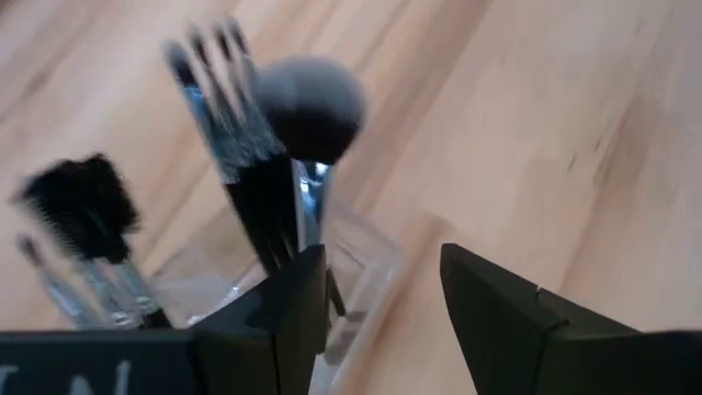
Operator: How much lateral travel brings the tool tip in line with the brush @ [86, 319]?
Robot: 0.141 m left.
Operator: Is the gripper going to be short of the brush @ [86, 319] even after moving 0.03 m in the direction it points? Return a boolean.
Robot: True
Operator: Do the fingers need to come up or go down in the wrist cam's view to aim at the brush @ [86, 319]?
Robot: Down.
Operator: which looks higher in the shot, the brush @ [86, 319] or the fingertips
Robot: The fingertips.
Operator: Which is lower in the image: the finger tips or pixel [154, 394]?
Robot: Pixel [154, 394].
